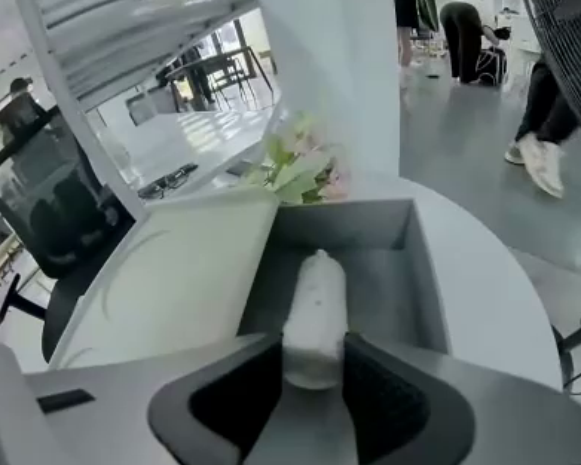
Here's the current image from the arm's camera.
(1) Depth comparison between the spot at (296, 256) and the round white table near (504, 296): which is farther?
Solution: It would be the spot at (296, 256).
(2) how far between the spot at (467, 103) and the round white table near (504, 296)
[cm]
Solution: About 217.1 centimetres.
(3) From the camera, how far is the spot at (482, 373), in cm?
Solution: About 5.1 centimetres.
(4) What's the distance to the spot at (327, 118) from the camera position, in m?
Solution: It's roughly 0.501 metres from the lens.
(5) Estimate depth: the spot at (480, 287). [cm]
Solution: About 12.8 centimetres.
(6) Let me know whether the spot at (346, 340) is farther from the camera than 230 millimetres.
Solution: No
